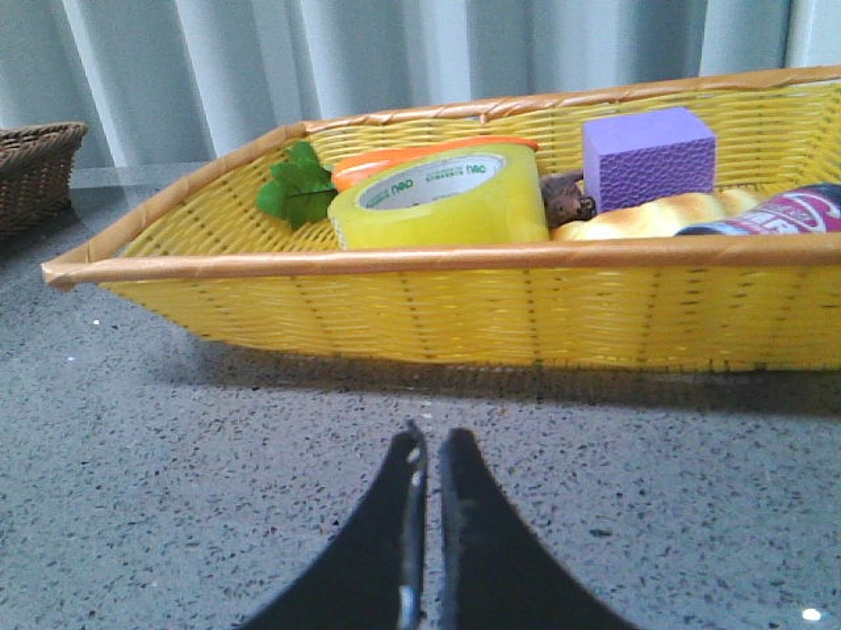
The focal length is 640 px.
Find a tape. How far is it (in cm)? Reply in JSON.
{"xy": [475, 196], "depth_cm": 30.3}
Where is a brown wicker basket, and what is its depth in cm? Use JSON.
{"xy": [36, 151], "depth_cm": 53.4}
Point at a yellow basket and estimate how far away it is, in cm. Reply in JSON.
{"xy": [699, 302], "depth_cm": 22.1}
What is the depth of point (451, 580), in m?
0.071
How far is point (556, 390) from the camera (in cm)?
26.5
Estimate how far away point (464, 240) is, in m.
0.296
